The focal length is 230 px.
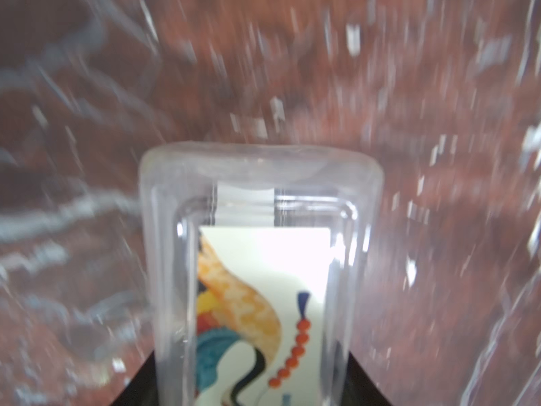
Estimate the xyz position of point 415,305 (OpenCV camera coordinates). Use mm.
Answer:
(81, 55, 138)

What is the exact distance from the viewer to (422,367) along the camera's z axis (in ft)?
0.487

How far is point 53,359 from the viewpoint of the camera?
10.9 cm

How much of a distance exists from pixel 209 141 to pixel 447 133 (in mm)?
115

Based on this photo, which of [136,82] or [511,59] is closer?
[136,82]

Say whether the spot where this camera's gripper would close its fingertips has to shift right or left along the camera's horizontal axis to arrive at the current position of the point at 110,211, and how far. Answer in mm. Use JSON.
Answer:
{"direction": "left", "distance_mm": 65}

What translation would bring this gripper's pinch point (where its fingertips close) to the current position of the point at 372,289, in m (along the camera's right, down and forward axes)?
(0.065, -0.006, 0.037)

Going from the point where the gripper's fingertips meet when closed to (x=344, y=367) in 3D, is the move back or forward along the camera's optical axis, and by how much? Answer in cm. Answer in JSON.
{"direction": "back", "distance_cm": 2.4}

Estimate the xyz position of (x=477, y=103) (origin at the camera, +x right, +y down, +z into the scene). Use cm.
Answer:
(9.9, -4.5, 11.9)

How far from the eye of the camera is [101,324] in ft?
0.360

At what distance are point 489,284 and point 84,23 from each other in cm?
23.5

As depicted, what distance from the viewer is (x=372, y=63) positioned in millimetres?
107

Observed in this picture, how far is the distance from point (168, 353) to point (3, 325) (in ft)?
0.373

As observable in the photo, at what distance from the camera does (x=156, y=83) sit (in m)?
0.093

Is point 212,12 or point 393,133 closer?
point 212,12

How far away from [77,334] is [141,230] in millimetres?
64

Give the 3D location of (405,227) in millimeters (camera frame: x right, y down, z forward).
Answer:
(70, 12, 127)

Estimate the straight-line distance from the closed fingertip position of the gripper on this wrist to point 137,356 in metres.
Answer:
0.071

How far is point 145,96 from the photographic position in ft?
0.305

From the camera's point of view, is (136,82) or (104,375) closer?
(136,82)

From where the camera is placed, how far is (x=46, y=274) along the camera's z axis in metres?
0.100

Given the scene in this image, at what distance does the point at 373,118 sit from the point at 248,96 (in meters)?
0.060

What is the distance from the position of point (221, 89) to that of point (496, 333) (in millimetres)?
206

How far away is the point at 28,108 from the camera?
0.086 metres

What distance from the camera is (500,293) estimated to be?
146mm
